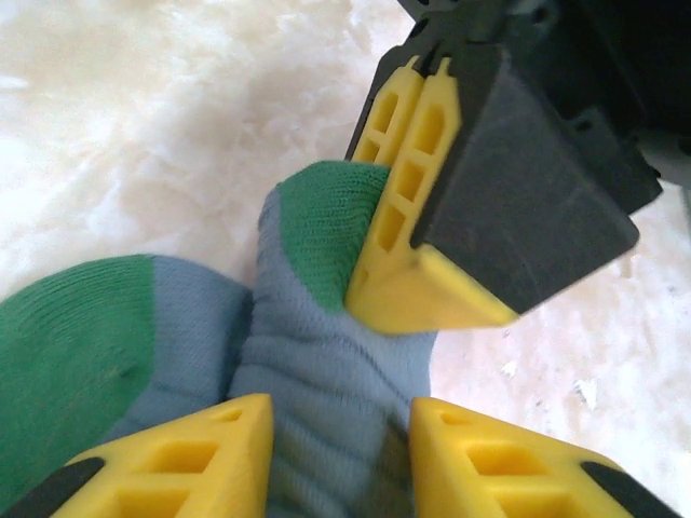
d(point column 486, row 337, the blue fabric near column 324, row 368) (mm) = 106
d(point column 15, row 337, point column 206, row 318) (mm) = 43
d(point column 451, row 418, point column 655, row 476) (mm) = 162
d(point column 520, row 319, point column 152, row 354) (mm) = 154
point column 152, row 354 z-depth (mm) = 108
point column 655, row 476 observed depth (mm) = 179
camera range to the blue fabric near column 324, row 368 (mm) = 94
